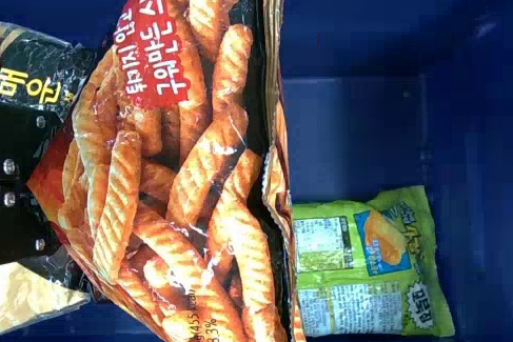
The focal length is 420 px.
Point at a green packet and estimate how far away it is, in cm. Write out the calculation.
Location: (367, 264)
Endpoints: (359, 203), (379, 333)
Size in the image = √((379 - 359)² + (333 - 203)²) = 132 px
Real size ≈ 7.3 cm
Depth = focal length × real size / size in the image = 420 × 7.3 / 132 = 23.2 cm
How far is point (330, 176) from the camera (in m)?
0.260
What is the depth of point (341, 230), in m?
0.233
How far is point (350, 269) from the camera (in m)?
0.230
